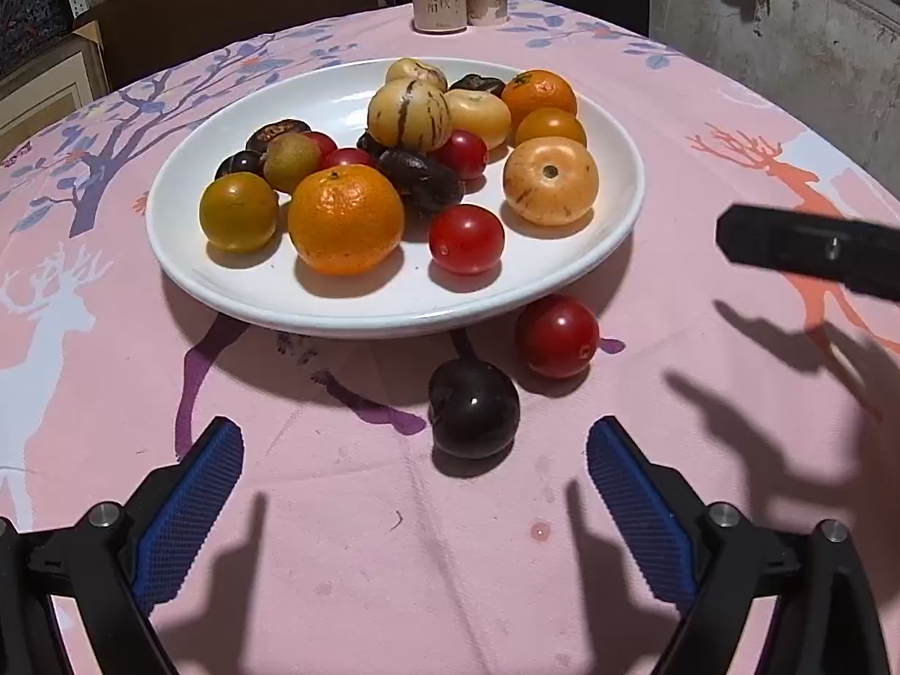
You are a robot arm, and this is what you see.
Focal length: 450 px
Width of the dark round plum at (473, 409) greater than 0.58 in? True or false? True.
How much is the distance from the white oval plate at (602, 252) to the dark round plum at (473, 409) (inches)? Just the number. 2.8
Guess how far the dark round plum at (473, 409) is from the lens. Give it in inches. Just the number. 5.0
